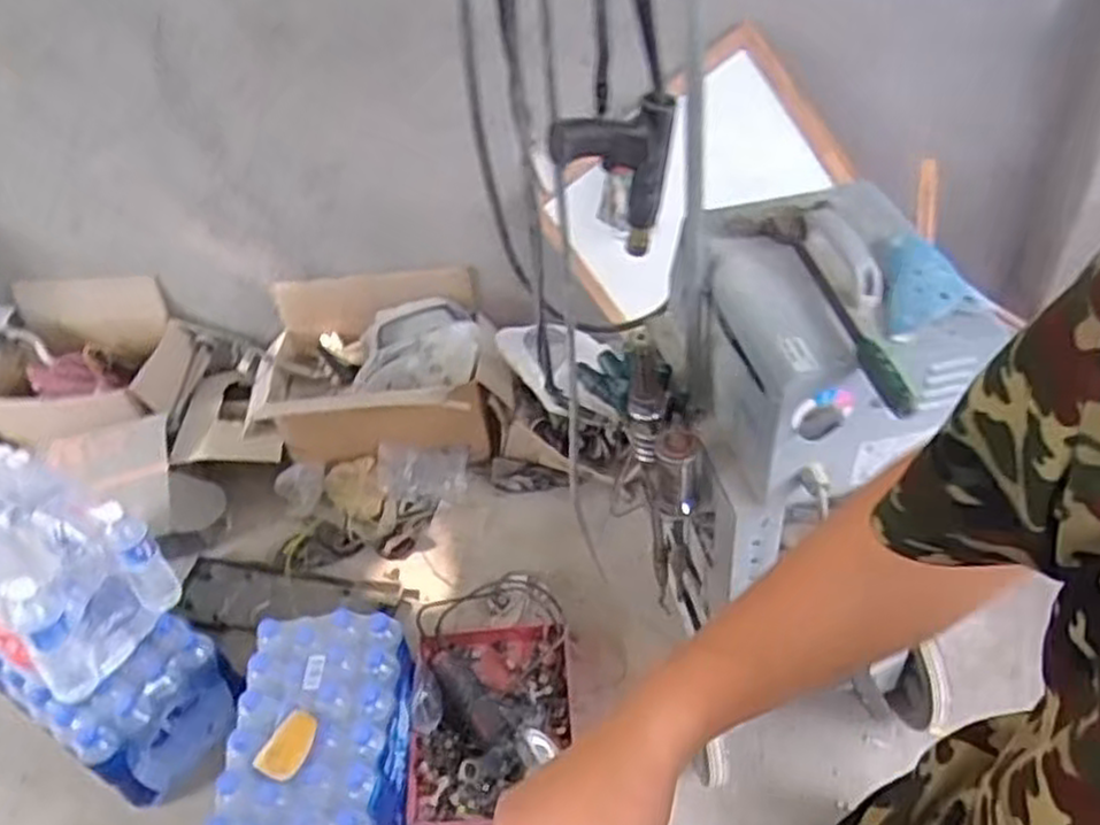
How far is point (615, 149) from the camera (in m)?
0.910
